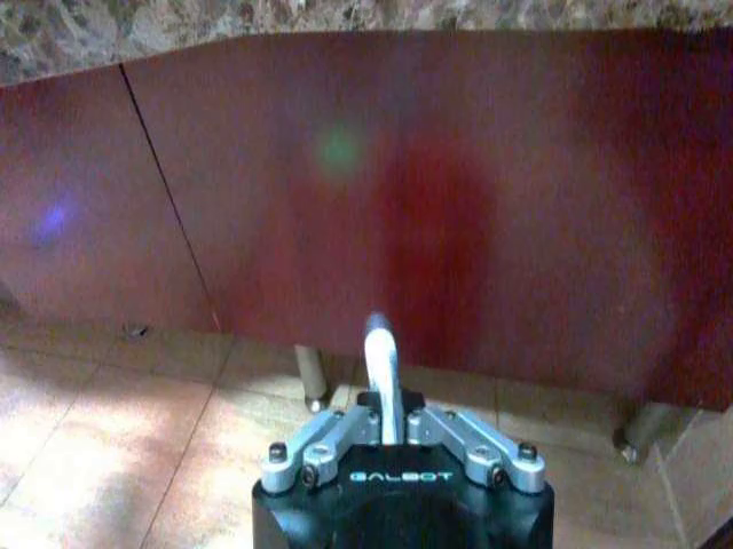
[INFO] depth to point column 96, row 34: 31.5 cm
